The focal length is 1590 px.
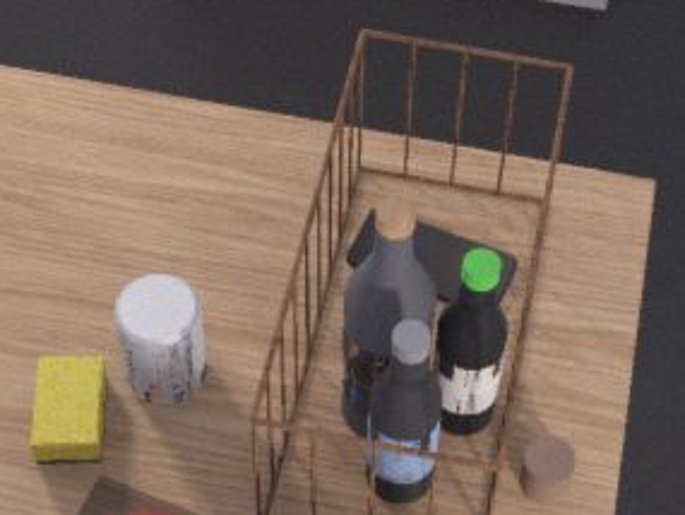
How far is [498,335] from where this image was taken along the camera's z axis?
132.0cm

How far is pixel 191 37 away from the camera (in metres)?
2.94

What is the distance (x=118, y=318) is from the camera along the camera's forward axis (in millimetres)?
1374

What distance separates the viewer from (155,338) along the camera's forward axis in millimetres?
1362

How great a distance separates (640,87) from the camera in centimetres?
288.5

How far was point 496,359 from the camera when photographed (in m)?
1.34

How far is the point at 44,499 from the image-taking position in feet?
4.58
